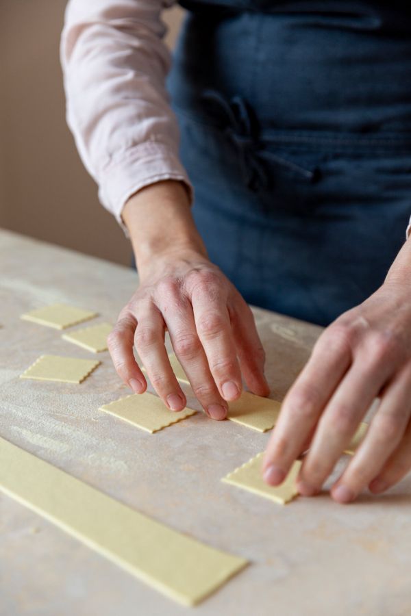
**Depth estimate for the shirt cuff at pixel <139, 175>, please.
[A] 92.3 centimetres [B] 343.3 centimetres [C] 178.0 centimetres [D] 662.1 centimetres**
A

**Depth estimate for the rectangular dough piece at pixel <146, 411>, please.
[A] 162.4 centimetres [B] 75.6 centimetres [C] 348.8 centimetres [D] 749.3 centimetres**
B

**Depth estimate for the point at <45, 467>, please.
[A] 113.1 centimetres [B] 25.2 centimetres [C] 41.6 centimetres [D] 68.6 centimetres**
D

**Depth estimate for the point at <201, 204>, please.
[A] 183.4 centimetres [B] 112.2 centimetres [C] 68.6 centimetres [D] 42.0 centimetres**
B

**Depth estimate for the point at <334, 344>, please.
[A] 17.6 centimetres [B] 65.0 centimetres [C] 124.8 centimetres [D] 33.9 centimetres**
B

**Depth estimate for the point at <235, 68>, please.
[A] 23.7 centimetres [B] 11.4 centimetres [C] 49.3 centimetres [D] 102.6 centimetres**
D

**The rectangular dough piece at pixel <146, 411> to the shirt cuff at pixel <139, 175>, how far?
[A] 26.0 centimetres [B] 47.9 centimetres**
A

